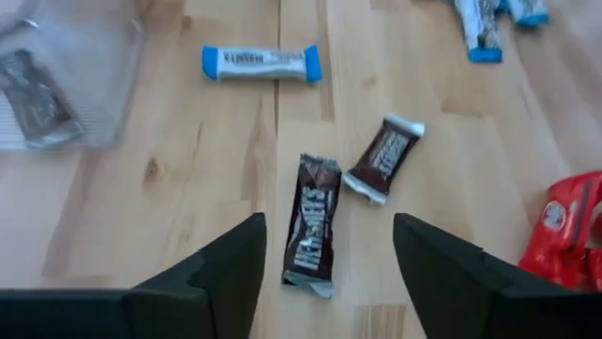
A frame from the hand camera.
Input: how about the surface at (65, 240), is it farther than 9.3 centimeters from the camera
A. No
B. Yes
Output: B
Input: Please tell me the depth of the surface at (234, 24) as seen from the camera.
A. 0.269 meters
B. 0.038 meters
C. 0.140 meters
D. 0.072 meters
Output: A
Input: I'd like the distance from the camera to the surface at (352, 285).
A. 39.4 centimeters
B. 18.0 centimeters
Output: B
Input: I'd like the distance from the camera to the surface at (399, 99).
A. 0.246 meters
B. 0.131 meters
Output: A
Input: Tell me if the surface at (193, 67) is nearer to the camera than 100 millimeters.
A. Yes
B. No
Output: B
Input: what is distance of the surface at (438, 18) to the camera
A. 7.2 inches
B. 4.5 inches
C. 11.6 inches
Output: C
